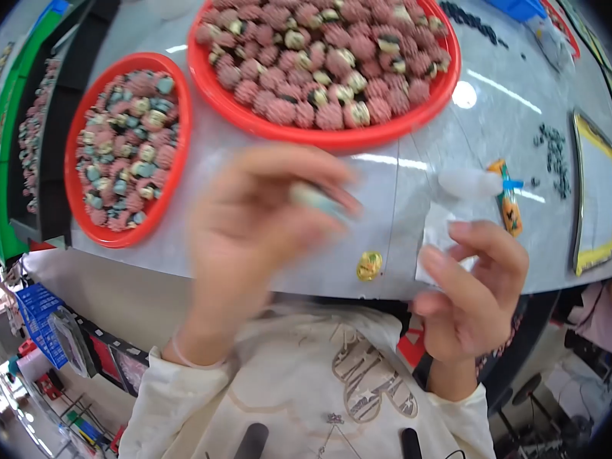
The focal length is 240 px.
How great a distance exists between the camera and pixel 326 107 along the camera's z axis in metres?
0.147

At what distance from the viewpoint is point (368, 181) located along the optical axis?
17.7 centimetres

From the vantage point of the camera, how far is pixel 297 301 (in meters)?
0.339

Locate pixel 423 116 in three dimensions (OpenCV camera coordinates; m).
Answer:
(0.085, -0.081, 0.139)

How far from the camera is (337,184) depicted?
10.6 centimetres

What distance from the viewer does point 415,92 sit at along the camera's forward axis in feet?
0.446

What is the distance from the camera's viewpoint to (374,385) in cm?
19.1

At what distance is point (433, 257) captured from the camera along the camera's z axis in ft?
0.309

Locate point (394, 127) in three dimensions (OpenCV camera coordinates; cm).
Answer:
(6.2, -7.0, 14.3)

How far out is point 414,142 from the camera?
171 millimetres

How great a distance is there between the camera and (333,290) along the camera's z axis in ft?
0.641
